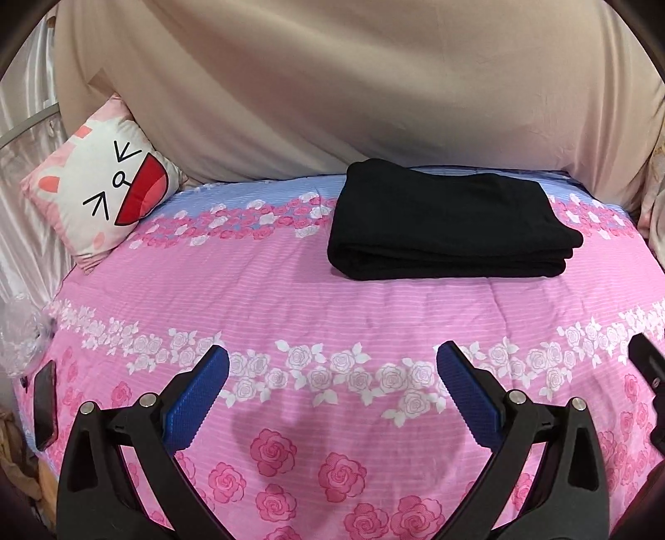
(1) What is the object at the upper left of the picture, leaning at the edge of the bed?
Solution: A cushion with a cartoon face
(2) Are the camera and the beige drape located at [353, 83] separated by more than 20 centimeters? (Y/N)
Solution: Y
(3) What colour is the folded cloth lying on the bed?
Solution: Black
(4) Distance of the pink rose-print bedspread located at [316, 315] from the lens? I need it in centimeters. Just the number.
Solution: 25.5
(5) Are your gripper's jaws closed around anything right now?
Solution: No, the jaws are open and empty.
